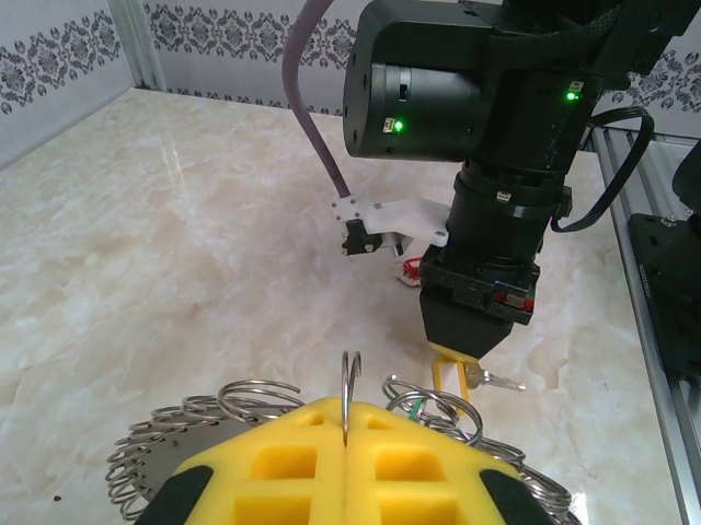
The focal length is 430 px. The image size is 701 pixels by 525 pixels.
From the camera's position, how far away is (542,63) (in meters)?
0.181

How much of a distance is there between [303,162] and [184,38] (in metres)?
0.367

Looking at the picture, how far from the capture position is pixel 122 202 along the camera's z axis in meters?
0.476

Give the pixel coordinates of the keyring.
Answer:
(450, 376)

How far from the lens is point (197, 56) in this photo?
71.7 centimetres

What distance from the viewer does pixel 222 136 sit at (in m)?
0.585

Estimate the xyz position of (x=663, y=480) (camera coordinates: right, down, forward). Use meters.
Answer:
(0.200, 0.134, 0.266)

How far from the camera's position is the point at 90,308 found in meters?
0.366

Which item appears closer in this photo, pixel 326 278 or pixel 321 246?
pixel 326 278

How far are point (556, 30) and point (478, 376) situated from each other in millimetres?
220

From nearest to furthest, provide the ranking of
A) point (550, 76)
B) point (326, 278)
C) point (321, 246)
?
point (550, 76) < point (326, 278) < point (321, 246)

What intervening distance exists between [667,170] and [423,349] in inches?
16.64

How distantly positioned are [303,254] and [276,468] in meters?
0.348

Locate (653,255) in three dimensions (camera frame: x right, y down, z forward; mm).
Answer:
(295, -10, 405)

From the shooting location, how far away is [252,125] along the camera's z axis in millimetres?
607

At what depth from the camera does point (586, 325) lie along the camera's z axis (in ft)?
1.158

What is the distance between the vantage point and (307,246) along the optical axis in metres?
0.424

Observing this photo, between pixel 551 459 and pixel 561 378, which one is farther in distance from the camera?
pixel 561 378
